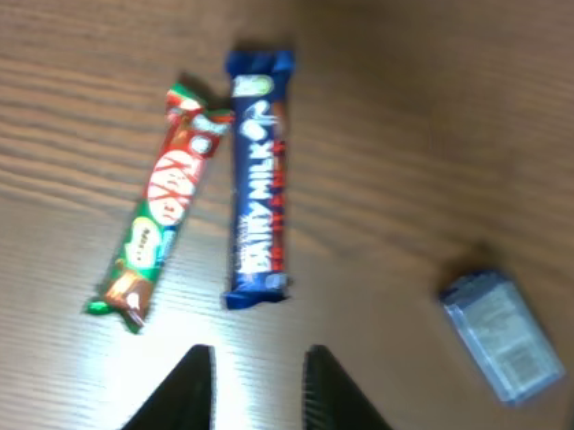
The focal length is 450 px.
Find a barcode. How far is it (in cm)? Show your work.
Location: (521, 366)
Endpoints: (505, 375), (538, 357)
Size in the image = √((538 - 505)² + (375 - 357)²) = 38 px
Real size ≈ 2.2 cm
Depth = focal length · real size / size in the image = 450 · 2.2 / 38 = 26.1 cm
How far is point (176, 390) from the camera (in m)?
0.07
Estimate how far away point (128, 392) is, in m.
0.28
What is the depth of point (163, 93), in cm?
26.1
